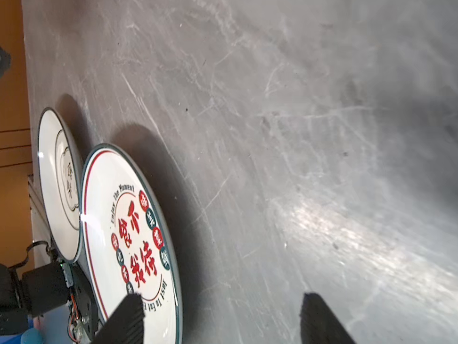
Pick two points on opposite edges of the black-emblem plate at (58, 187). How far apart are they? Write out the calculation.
True span ~ 20.2 cm
Edges: (55, 111), (68, 261)
Apparent span = sqrt((68 - 55)**2 + (261 - 111)**2) = 151 px
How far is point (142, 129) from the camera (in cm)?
28.1
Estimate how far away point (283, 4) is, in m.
0.16
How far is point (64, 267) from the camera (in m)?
0.49
